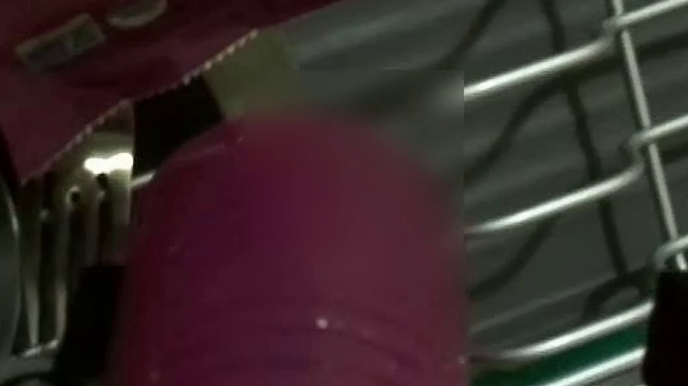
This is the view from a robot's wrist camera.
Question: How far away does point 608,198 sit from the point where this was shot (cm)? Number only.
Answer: 29

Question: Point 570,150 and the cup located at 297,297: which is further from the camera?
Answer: point 570,150

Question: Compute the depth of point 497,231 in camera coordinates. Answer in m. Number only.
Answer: 0.28

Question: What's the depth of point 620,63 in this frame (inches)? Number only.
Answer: 11

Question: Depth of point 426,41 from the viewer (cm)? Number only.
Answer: 27

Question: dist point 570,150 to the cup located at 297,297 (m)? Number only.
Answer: 0.15

